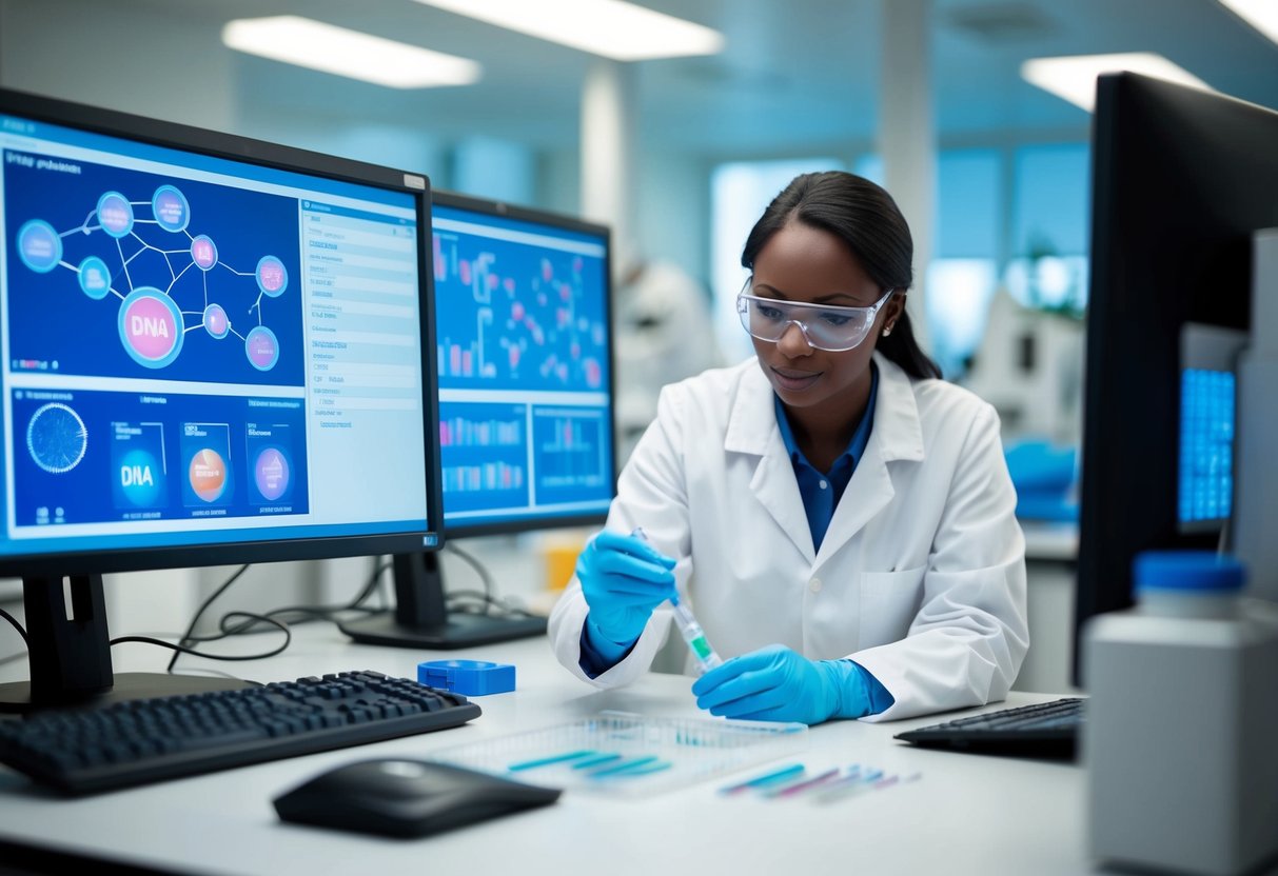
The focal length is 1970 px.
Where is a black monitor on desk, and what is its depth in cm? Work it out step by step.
Pixel: (511, 402)
Edge pixels: (466, 643), (542, 211)
Apparent size = √((542 − 466)² + (643 − 211)²) = 439 px
Real size ≈ 50.1 cm
Distance = focal length × real size / apparent size = 1970 × 50.1 / 439 = 224.8 cm
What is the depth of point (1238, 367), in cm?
142.4
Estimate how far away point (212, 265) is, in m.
1.69
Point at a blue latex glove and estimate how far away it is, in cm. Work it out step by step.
Pixel: (784, 688)
Edge pixels: (693, 685), (876, 682)
Apparent size = √((876 − 693)² + (685 − 682)²) = 183 px
Real size ≈ 15.6 cm
Distance = focal length × real size / apparent size = 1970 × 15.6 / 183 = 167.9 cm
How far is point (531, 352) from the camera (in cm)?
227.6
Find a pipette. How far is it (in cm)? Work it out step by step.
Pixel: (690, 629)
Edge pixels: (635, 526), (711, 668)
Apparent size = √((711 − 635)² + (668 − 526)²) = 161 px
Real size ≈ 14.3 cm
Distance = focal length × real size / apparent size = 1970 × 14.3 / 161 = 175.0 cm
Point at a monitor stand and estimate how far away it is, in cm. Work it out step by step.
Pixel: (432, 614)
Edge pixels: (337, 624), (545, 630)
Apparent size = √((545 − 337)² + (630 − 624)²) = 208 px
Real size ≈ 22.9 cm
Distance = focal length × real size / apparent size = 1970 × 22.9 / 208 = 216.9 cm
